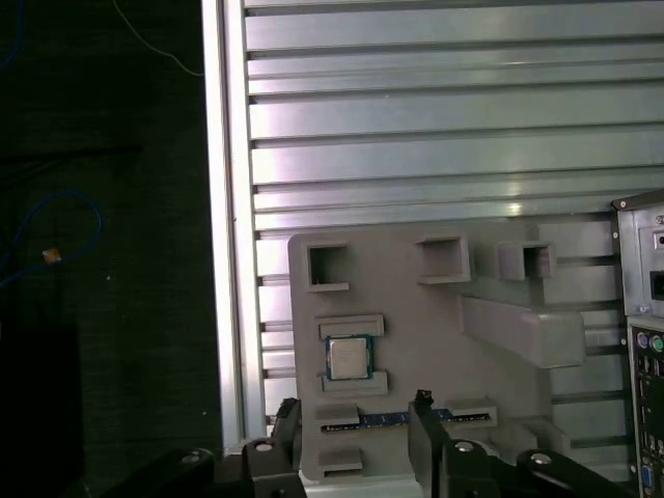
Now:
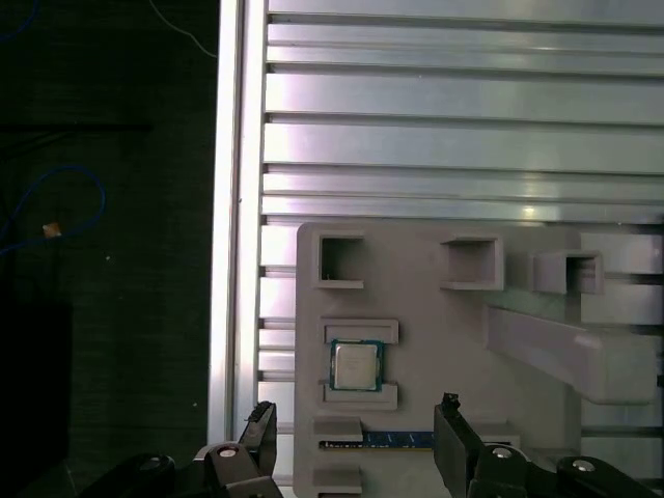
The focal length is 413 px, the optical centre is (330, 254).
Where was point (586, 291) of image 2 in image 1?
[545, 275]
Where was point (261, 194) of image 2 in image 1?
[254, 212]
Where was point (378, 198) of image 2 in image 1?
[357, 208]
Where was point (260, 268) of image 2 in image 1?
[258, 278]
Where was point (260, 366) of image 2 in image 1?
[265, 366]
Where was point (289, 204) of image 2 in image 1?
[280, 220]
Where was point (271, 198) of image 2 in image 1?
[263, 215]
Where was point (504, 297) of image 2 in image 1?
[475, 286]
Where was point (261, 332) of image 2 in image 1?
[263, 335]
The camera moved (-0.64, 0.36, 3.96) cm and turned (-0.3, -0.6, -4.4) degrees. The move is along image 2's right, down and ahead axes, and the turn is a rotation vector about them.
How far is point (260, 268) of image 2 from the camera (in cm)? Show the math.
Match in image 1: (258, 278)
Lens distortion: small
With the camera's turn undone = (258, 278) rotated by (0.3, 0.6, 4.4) degrees = (261, 270)
Parallax in y = 270 - 268 = 2 px, too small to triangulate
Depth by eye: about 32.0 cm
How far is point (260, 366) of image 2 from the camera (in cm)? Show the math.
Match in image 1: (265, 366)
Lens distortion: small
With the camera's turn undone = (265, 366) rotated by (0.3, 0.6, 4.4) degrees = (261, 358)
Parallax in y = 358 - 366 = -8 px, too small to triangulate
Depth by eye: about 31.7 cm
